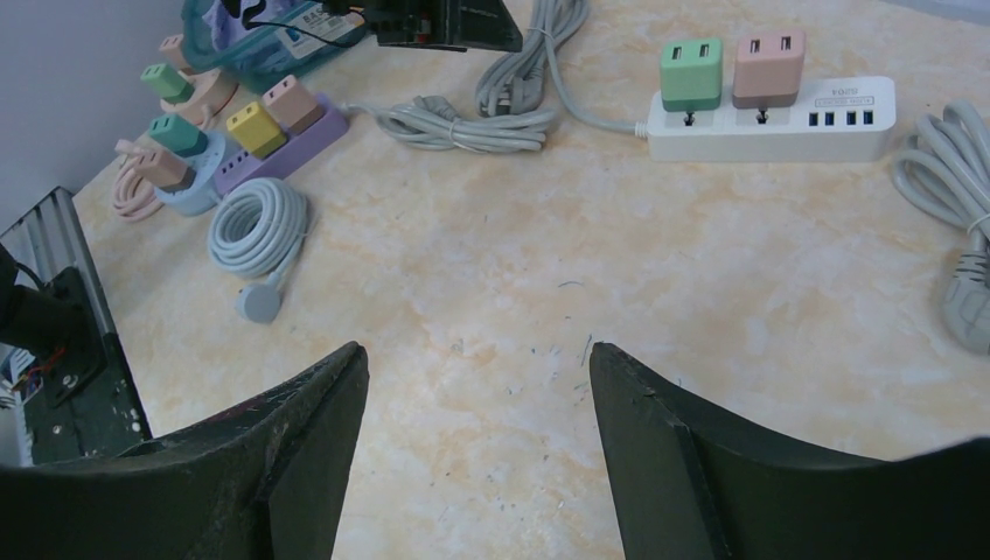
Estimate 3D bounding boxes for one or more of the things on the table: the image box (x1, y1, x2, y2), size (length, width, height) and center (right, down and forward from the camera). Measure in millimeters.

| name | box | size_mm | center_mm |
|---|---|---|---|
| white power strip | [647, 77, 897, 162] | [157, 50, 32] | [198, -114, 373] |

